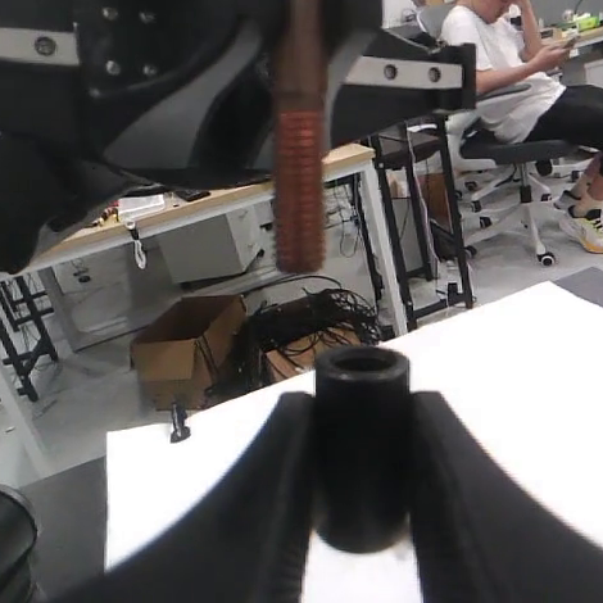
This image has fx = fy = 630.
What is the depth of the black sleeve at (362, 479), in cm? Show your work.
Real span ~ 3.5 cm
Edge pixels: (362, 345), (362, 553)
Span in pixels = 553 - 345 = 208 px
Distance = focal length * real span / span in pixels = 630 * 3.5 / 208 = 10.6 cm
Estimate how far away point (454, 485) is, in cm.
8.4
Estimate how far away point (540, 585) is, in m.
0.061
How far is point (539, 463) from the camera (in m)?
0.563
